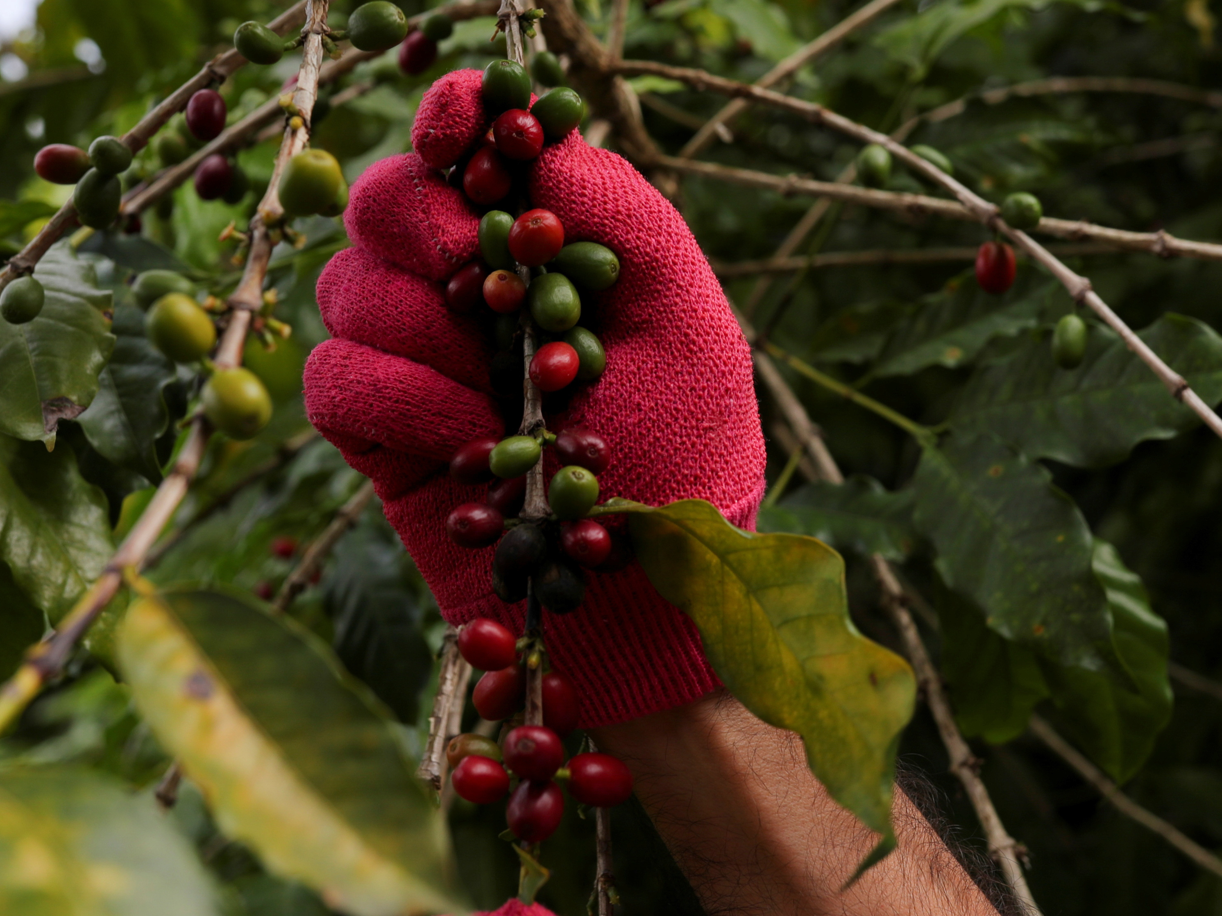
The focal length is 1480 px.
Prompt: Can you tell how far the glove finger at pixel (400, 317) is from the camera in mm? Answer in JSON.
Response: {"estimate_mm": 296}

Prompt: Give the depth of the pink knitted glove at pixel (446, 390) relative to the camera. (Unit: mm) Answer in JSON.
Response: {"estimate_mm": 292}

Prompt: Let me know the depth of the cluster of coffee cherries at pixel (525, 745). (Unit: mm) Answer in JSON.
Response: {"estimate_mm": 241}

